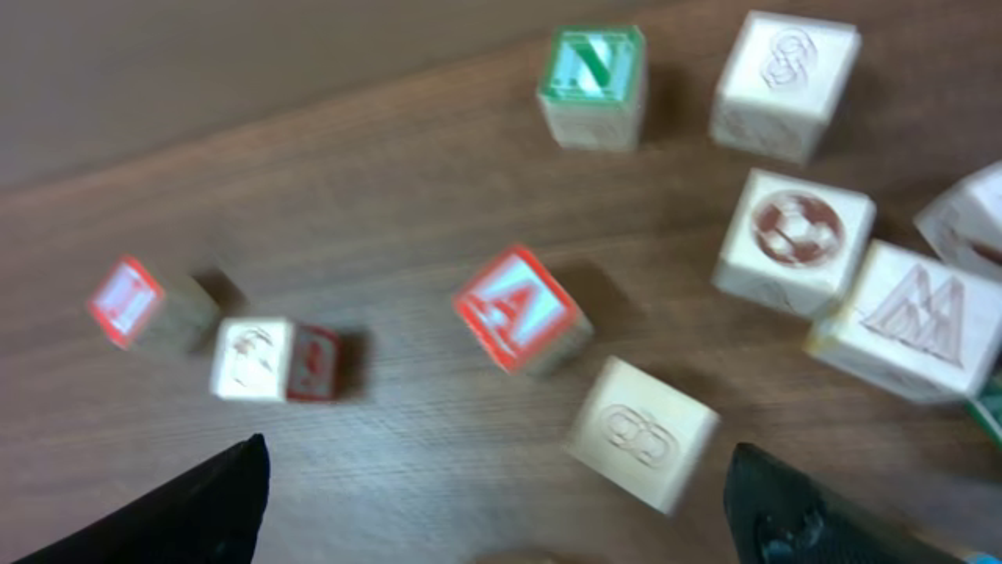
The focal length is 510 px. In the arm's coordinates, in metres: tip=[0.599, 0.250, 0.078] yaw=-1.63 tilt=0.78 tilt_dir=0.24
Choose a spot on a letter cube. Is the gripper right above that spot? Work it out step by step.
Letter cube: at (910, 336)
Where the gripper would land: (565, 455)
Error right in the picture ≈ 0.092 m
Error up in the picture ≈ 0.030 m
Picture right, in the arm's axes = (cos(yaw), sin(yaw)) = (cos(-1.63), sin(-1.63)) = (-0.059, -0.998)
Picture up, in the arm's axes = (-sin(yaw), cos(yaw)) = (0.998, -0.059)
Move = error right × picture right + error up × picture up = 0.092 × (-0.059, -0.998) + 0.030 × (0.998, -0.059) = (0.025, -0.094) m
New position = tip + move = (0.599, 0.250) + (0.025, -0.094) = (0.624, 0.156) m
Length of the move = √(0.025² + (-0.094)²) = 0.097 m
Lined up (within 0.02 m)? 0.097 ≥ 0.02, so no
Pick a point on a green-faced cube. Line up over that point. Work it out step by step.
Green-faced cube: at (592, 86)
Where the gripper would land: (565, 455)
Error right in the picture ≈ 0.018 m
Error up in the picture ≈ 0.119 m
Picture right, in the arm's axes = (cos(yaw), sin(yaw)) = (cos(-1.63), sin(-1.63)) = (-0.059, -0.998)
Picture up, in the arm's axes = (-sin(yaw), cos(yaw)) = (0.998, -0.059)
Move = error right × picture right + error up × picture up = 0.018 × (-0.059, -0.998) + 0.119 × (0.998, -0.059) = (0.118, -0.025) m
New position = tip + move = (0.599, 0.250) + (0.118, -0.025) = (0.717, 0.225) m
Length of the move = √(0.118² + (-0.025)²) = 0.121 m
Lined up before moving (within 0.02 m)? 0.121 ≥ 0.02, so no
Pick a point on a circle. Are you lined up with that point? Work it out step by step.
Circle: at (799, 229)
Where the gripper would land: (565, 455)
Error right in the picture ≈ 0.073 m
Error up in the picture ≈ 0.060 m
Picture right, in the arm's axes = (cos(yaw), sin(yaw)) = (cos(-1.63), sin(-1.63)) = (-0.059, -0.998)
Picture up, in the arm's axes = (-sin(yaw), cos(yaw)) = (0.998, -0.059)
Move = error right × picture right + error up × picture up = 0.073 × (-0.059, -0.998) + 0.060 × (0.998, -0.059) = (0.056, -0.076) m
New position = tip + move = (0.599, 0.250) + (0.056, -0.076) = (0.655, 0.174) m
Length of the move = √(0.056² + (-0.076)²) = 0.094 m
Lined up (within 0.02 m)? 0.094 ≥ 0.02, so no
